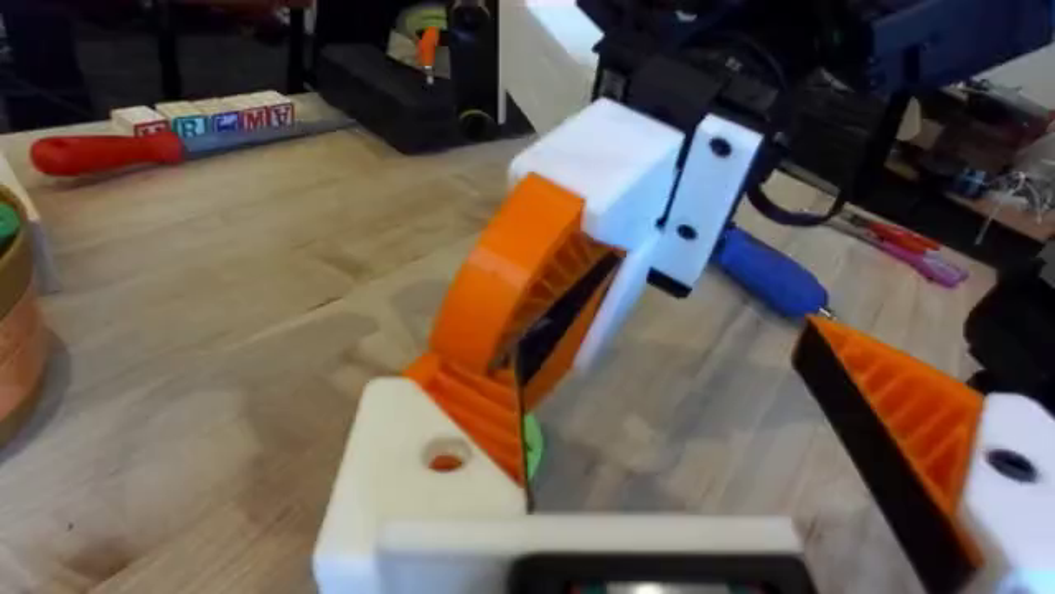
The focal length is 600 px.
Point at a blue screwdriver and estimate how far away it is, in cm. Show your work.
Location: (764, 271)
Opposite edges: (759, 300), (788, 258)
Apparent span = √((788 − 759)² + (300 − 258)²) = 51 px
Physical span ≈ 4.7 cm
Distance = focal length × physical span ÷ apparent span = 600 × 4.7 ÷ 51 = 55.3 cm
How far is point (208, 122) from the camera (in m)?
0.545
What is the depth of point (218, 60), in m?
2.650
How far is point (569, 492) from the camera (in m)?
0.344
